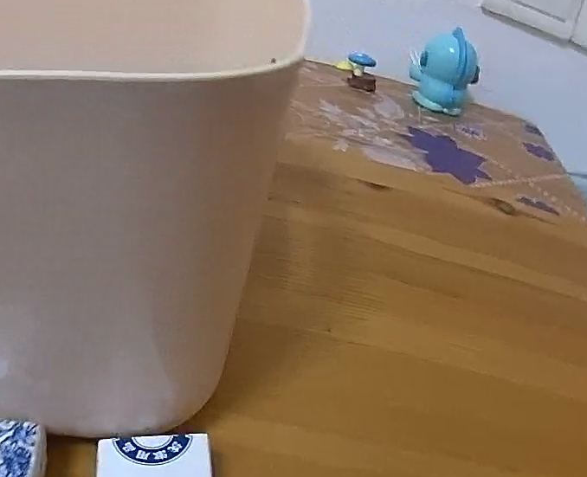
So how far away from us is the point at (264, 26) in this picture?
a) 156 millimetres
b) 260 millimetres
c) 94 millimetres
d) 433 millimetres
b
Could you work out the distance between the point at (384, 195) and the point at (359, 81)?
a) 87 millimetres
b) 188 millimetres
b
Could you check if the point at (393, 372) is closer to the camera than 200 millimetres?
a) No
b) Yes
a
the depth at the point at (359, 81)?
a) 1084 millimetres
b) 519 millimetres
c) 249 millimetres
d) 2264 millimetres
b
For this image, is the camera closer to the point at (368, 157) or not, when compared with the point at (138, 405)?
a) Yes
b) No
b
